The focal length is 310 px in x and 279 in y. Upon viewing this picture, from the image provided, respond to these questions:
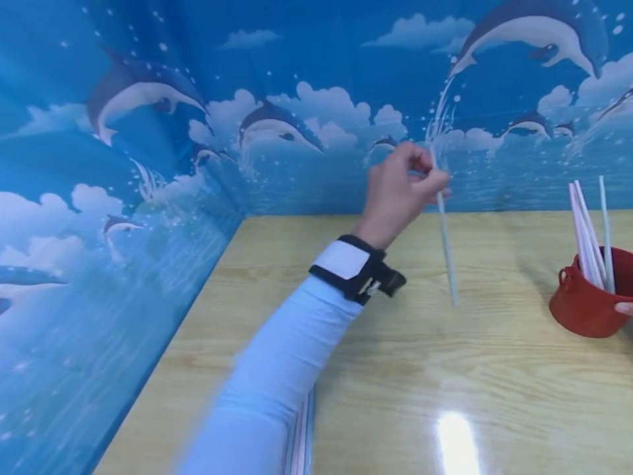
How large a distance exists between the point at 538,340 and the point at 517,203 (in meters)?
0.317

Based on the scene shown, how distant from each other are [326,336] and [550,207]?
58.2cm

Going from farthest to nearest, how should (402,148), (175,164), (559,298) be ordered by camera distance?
1. (175,164)
2. (559,298)
3. (402,148)

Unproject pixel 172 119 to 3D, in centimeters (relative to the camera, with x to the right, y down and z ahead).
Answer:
(-23.0, -21.1, 53.8)

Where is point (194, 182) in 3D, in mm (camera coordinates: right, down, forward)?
(-223, -112, 609)

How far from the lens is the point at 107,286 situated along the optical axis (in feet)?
1.599

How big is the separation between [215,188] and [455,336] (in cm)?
53.0

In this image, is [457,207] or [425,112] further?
[457,207]

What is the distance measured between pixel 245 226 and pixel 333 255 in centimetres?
50.4

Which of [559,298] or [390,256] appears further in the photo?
[390,256]

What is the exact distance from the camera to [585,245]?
1.248ft

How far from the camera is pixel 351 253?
280 mm

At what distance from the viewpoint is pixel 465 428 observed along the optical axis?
359 millimetres

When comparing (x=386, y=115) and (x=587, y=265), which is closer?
(x=587, y=265)

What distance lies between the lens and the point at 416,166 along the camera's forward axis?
328mm

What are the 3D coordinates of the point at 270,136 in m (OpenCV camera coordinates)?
(-0.081, -0.200, 0.573)

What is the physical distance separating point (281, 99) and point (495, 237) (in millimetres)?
473

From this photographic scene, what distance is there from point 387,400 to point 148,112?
577 millimetres

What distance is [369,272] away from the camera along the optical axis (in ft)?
0.955

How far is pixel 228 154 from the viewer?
61.2cm

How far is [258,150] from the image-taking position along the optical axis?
0.609 m

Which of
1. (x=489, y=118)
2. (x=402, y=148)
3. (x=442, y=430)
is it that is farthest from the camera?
(x=489, y=118)

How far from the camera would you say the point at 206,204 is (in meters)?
0.658
